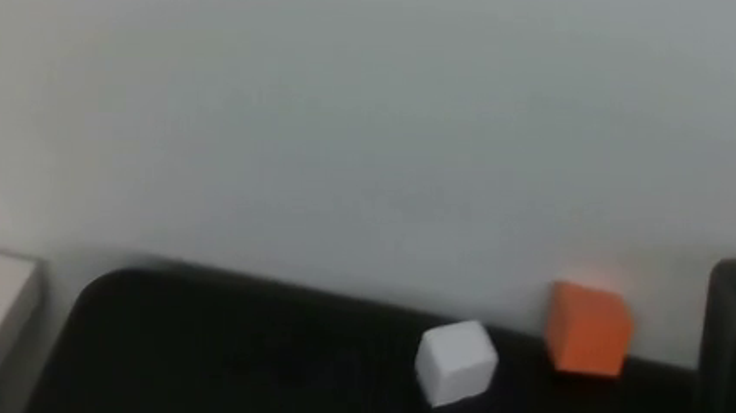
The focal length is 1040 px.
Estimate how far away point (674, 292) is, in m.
0.600
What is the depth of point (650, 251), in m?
0.585
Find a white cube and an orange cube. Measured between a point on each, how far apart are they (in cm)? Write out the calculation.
White cube: pixel (456, 362), depth ≈ 57.2 cm
Orange cube: pixel (588, 329), depth ≈ 60.0 cm
Gap across the image ≈ 7.8 cm
Depth gap = 60.0 − 57.2 = 2.8 cm
Total distance = √(gap across the image² + depth gap²) = √(7.8² + 2.8²) = 8.3 cm
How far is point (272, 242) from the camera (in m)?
0.634
